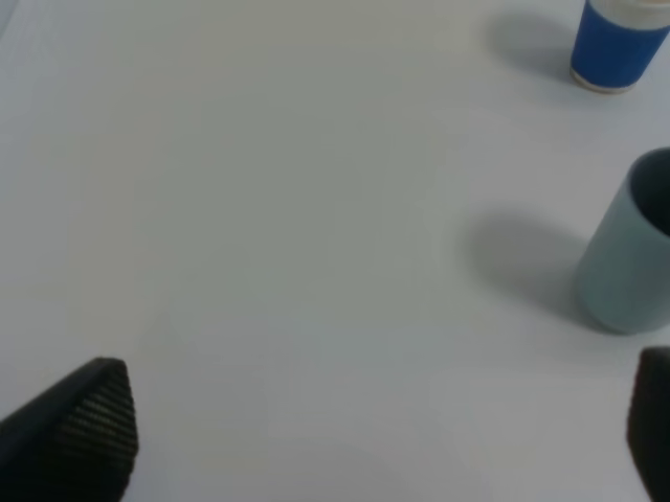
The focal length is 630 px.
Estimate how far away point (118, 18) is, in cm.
56.6
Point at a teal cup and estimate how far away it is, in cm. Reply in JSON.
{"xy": [624, 266], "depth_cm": 34.7}
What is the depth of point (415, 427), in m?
0.346
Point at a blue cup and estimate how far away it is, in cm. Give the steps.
Position in the image: (622, 33)
Edges: (578, 33), (655, 52)
Size in the image = √((655 - 578)² + (52 - 33)²) = 79 px
Actual size ≈ 5.7 cm
Depth = focal length × actual size / size in the image = 630 × 5.7 / 79 = 45.5 cm
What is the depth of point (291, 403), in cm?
35.4
